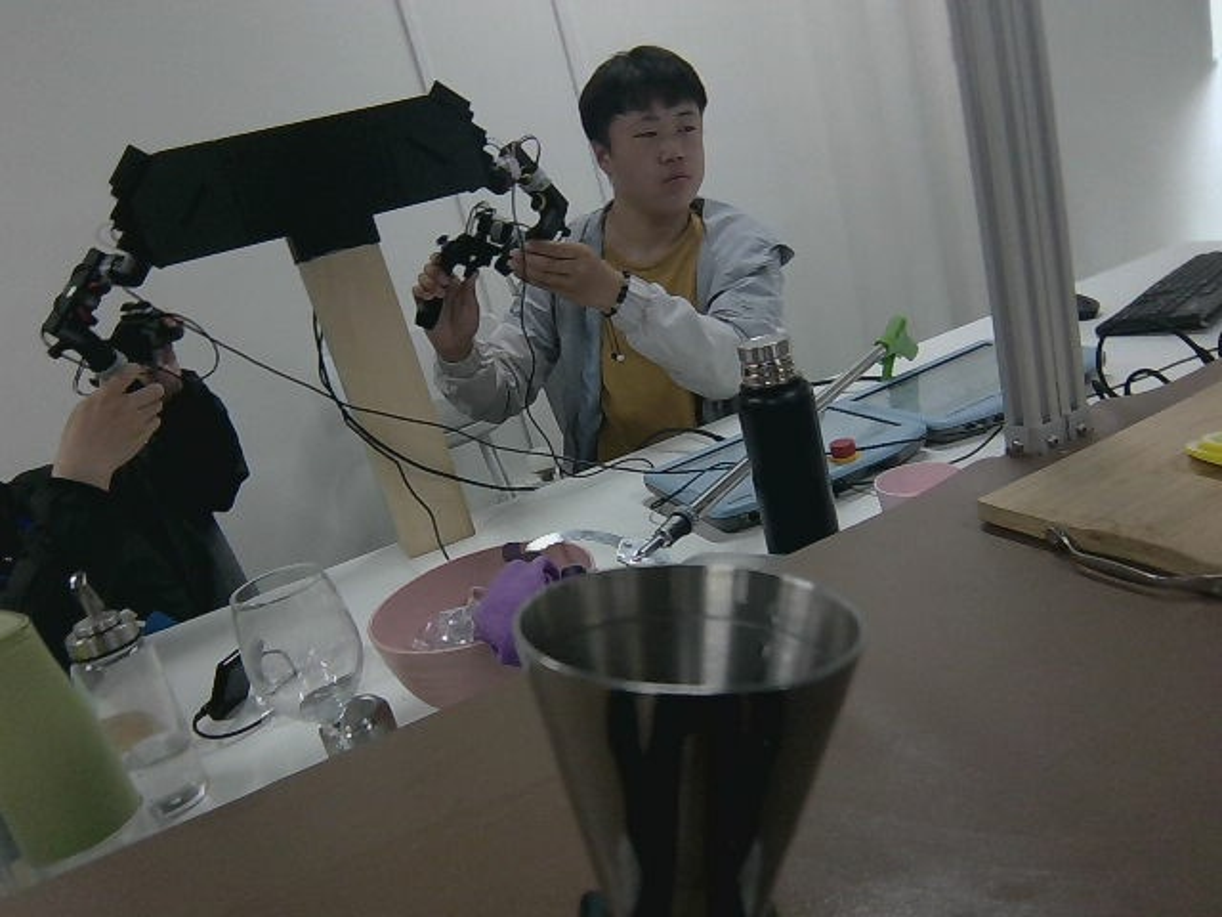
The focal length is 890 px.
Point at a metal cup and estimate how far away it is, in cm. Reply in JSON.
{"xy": [757, 658], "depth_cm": 15.3}
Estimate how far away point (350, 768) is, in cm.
52.8
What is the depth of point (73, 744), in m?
0.539
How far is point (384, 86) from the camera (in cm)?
228.5
